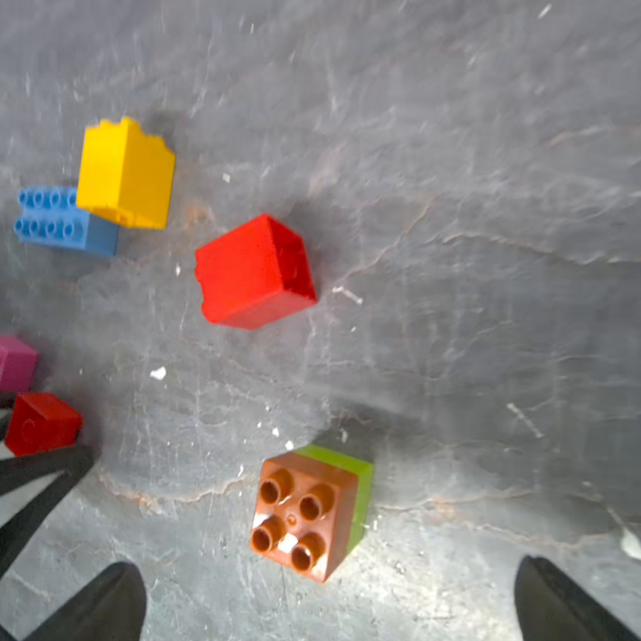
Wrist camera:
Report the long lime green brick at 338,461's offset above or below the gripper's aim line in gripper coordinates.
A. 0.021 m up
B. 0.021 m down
B.
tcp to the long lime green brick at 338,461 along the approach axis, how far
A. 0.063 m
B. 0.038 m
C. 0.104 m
A.
